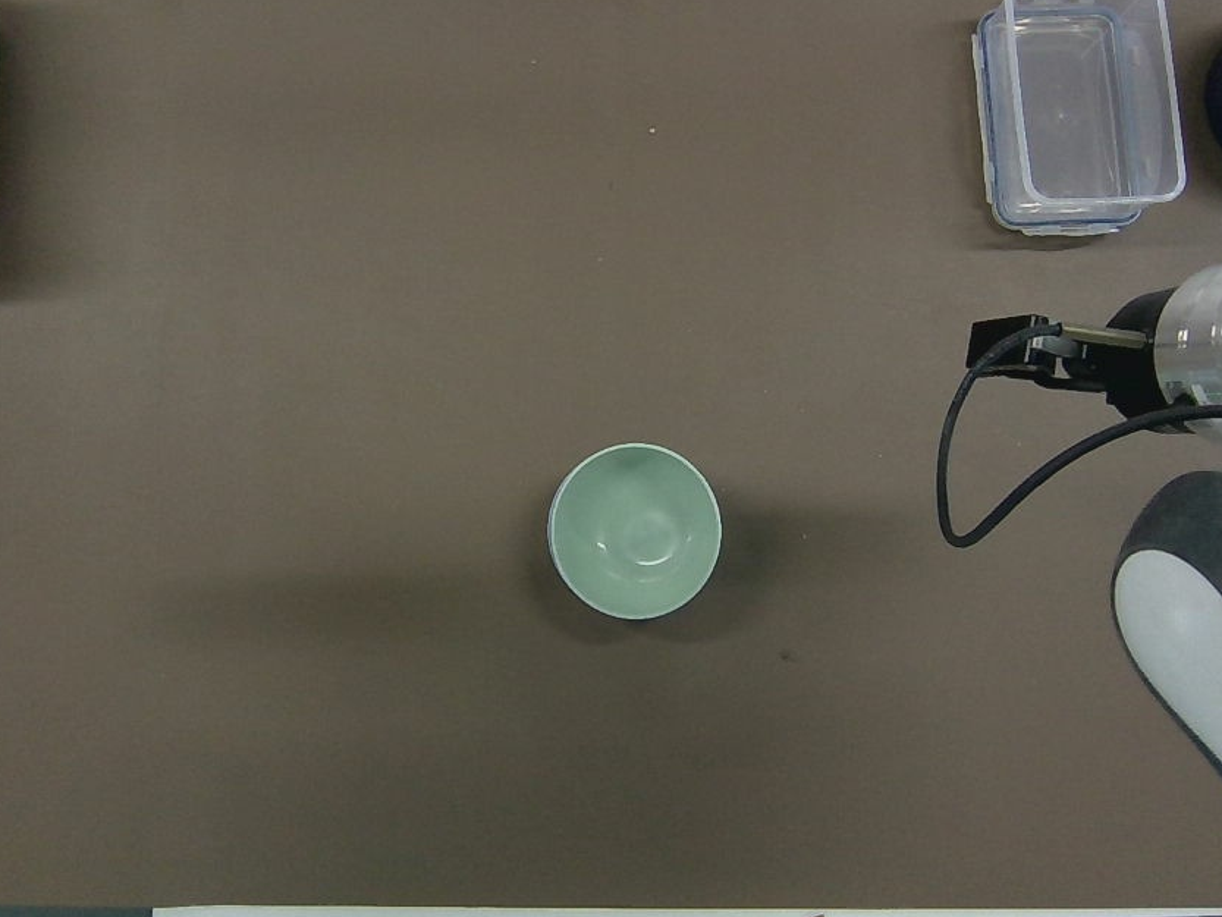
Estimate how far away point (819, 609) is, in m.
0.840
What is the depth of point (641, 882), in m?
0.813
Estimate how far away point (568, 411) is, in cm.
85.7
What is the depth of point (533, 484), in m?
0.849
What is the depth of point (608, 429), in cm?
85.3
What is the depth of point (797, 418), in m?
0.852
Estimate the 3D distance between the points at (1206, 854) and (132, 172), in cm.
106.7
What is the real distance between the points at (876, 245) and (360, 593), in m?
0.534
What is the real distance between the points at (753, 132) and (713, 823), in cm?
58.6
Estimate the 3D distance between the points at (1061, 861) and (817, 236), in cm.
55.2
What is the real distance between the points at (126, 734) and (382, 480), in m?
0.289
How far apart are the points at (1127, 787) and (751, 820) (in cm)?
30.7
